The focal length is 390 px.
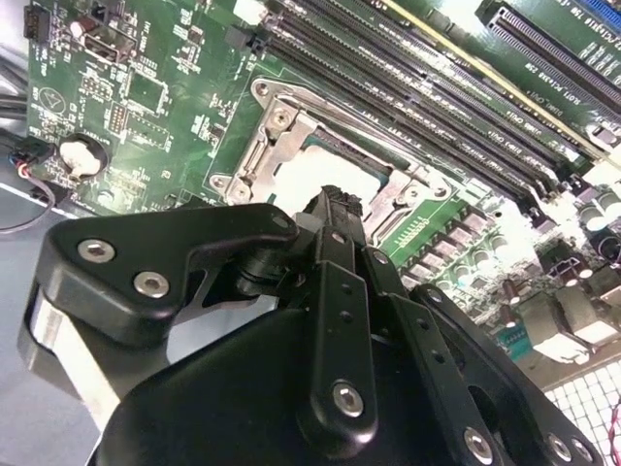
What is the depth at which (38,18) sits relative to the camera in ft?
0.503

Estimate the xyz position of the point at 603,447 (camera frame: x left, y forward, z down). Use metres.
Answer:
(-0.138, 0.179, 0.101)

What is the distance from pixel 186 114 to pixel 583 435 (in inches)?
6.96

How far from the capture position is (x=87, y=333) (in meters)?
0.067

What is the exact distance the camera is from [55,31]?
0.158 metres

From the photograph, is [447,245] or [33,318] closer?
[33,318]

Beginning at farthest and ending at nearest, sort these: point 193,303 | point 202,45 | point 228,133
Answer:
point 228,133
point 202,45
point 193,303

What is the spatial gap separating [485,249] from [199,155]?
15.4cm

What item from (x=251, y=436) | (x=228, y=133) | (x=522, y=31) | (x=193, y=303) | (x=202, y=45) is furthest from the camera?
(x=228, y=133)

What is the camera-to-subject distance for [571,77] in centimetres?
13.6

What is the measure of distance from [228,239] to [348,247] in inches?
1.62

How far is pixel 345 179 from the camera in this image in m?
0.177

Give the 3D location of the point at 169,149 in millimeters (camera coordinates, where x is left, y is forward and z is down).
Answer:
(68, 188, -40)

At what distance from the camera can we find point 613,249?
176 millimetres

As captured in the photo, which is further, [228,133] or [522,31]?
[228,133]

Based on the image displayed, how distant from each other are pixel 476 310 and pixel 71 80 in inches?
9.71

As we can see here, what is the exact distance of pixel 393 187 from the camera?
0.178 m

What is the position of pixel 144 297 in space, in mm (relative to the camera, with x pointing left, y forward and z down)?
(28, 66, 11)

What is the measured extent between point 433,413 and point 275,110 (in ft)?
0.430

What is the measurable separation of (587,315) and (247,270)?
0.597 feet

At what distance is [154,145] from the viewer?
7.38 inches

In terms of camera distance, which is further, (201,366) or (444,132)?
(444,132)

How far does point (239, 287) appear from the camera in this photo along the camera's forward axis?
0.107 m
